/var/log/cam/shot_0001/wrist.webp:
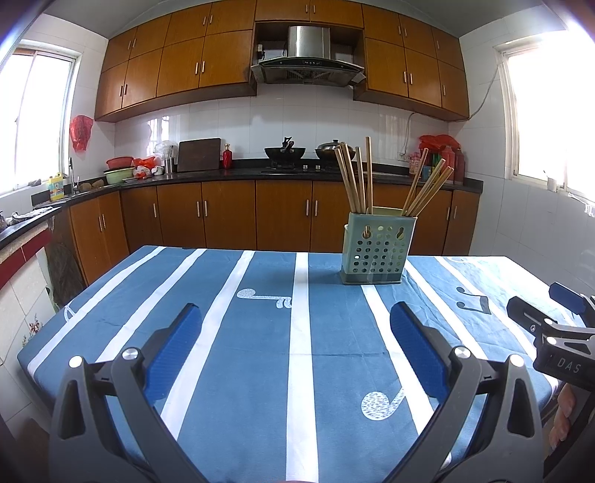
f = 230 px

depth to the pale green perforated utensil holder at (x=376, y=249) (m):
0.41
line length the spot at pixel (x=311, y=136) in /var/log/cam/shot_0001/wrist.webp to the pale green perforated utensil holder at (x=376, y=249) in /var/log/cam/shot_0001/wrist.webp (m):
1.77
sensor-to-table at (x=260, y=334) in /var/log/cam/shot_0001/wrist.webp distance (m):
0.30
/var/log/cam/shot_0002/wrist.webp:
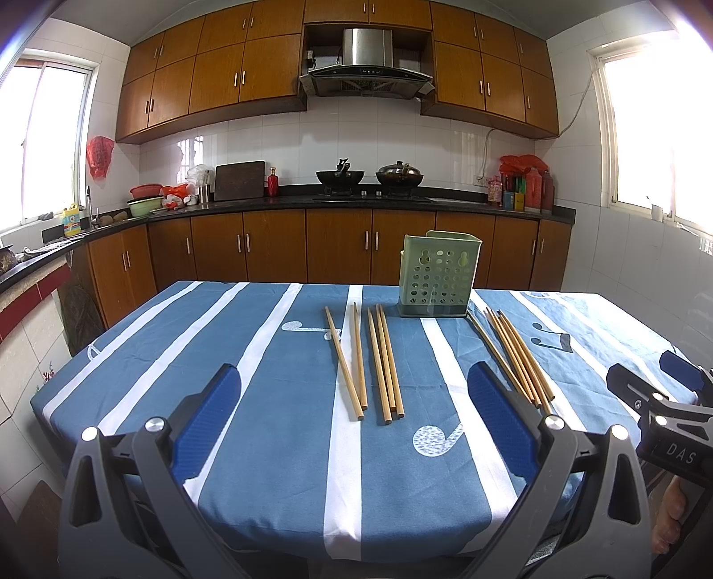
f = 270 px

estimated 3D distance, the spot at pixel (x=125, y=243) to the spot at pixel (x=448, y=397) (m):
1.85
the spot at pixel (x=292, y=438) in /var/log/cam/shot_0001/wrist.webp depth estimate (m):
0.16
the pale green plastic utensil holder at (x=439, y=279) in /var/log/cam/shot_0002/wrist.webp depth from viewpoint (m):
0.45
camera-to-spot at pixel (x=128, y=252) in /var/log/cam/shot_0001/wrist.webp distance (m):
1.57
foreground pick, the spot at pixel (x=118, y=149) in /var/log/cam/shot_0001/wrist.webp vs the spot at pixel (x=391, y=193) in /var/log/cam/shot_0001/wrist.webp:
spot at pixel (x=391, y=193) in /var/log/cam/shot_0001/wrist.webp
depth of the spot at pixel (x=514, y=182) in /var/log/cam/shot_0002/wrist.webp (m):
1.86
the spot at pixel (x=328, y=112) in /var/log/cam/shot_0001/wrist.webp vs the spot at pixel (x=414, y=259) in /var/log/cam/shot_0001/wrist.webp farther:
spot at pixel (x=328, y=112) in /var/log/cam/shot_0001/wrist.webp
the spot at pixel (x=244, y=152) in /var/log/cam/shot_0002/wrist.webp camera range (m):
1.85
